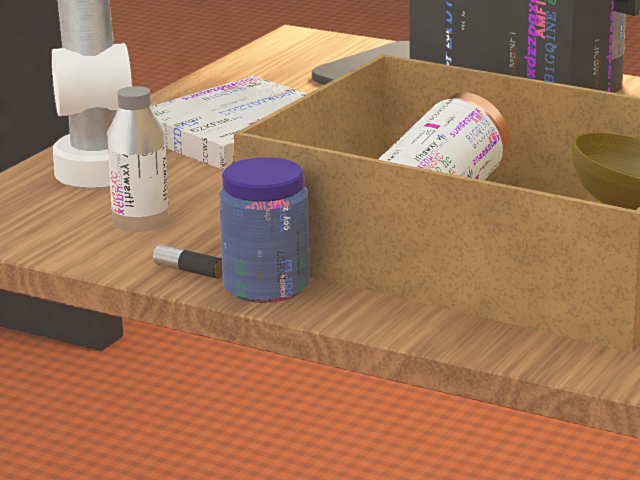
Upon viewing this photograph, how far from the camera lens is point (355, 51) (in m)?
2.326

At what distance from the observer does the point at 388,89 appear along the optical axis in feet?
6.309

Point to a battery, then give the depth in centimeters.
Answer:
(188, 261), 172.8 centimeters

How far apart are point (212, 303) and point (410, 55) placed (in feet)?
2.099

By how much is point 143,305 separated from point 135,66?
2971mm

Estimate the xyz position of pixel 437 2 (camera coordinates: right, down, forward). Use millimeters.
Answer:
(130, -262, 2174)

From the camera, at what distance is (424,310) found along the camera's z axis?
1.658 meters

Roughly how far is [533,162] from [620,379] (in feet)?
1.240

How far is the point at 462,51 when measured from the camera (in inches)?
77.88

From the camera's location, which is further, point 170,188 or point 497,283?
point 170,188

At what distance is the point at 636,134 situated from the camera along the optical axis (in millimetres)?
1797

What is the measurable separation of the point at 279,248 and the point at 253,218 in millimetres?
35

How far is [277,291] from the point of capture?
1668mm

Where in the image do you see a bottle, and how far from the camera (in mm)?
[137, 164], 1800 mm

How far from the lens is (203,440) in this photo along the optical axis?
2944 millimetres

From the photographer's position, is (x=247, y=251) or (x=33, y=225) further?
(x=33, y=225)

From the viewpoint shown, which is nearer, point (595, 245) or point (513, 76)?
point (595, 245)

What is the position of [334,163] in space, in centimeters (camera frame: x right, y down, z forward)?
(1.2, -6.5, 167.0)

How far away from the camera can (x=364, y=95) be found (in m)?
1.893
